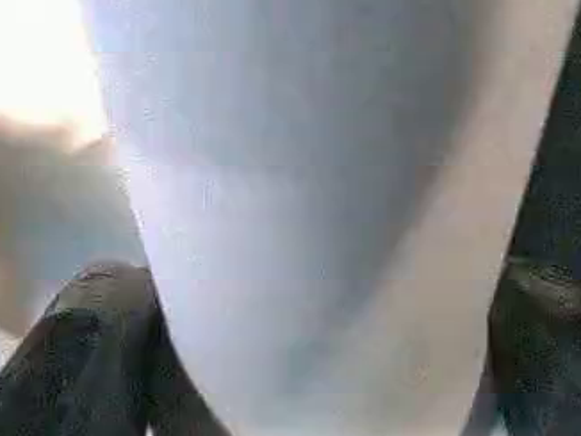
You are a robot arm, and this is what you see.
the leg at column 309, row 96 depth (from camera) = 51 mm.
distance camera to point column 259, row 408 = 79 mm.
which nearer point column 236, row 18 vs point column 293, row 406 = Point column 236, row 18.
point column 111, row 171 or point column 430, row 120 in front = Point column 430, row 120.
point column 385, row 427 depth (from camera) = 81 mm.
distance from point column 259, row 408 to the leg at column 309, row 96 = 41 mm.
